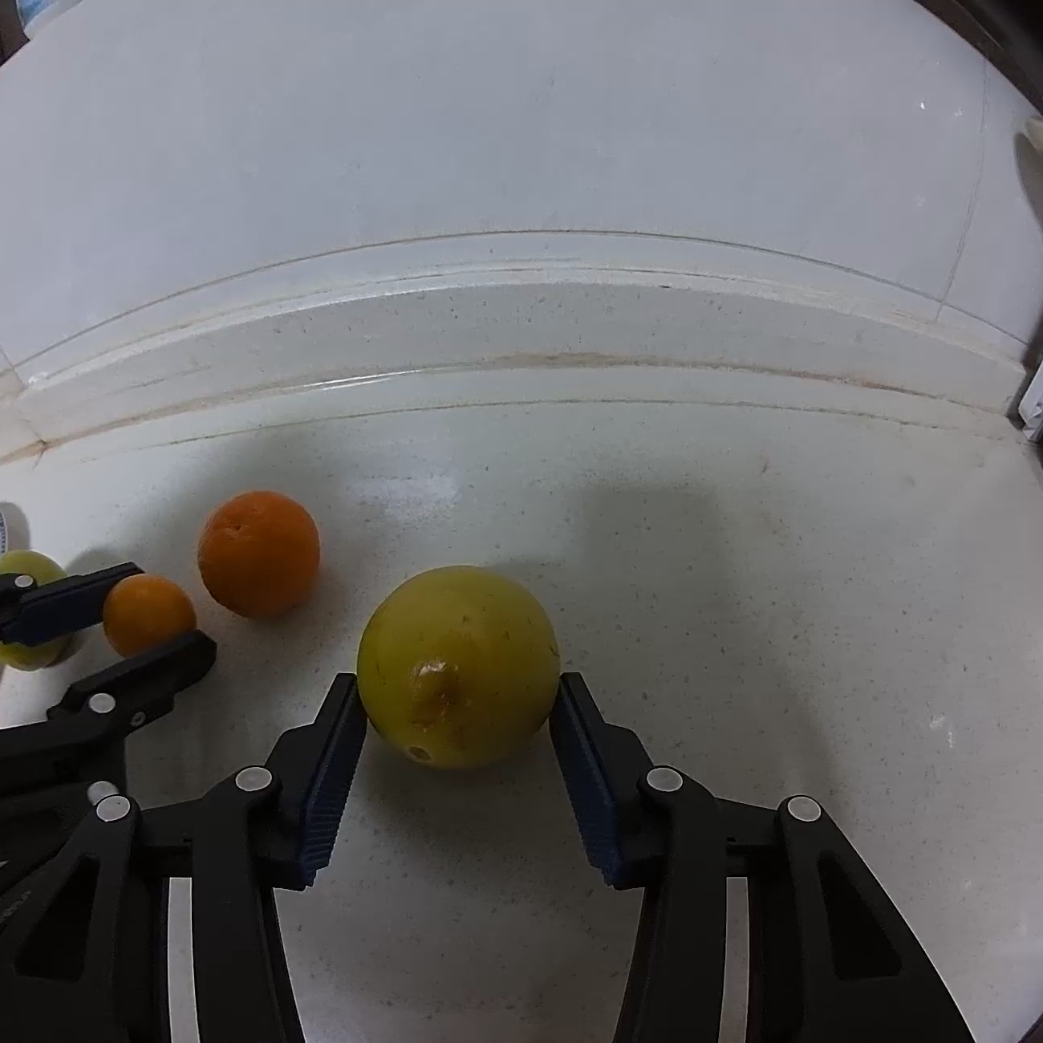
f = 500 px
> The small orange seen at (260, 545) — depth? In inches, please.
Roughly 5.2 inches from the viewpoint.
> Please report the distance between the lens and the yellow-green fruit seen at (456, 660). In inches, please.
Roughly 3.5 inches from the viewpoint.
> Does the yellow-green fruit seen at (456, 660) measure less than 0.95 inches from side to side? Answer yes or no.
No
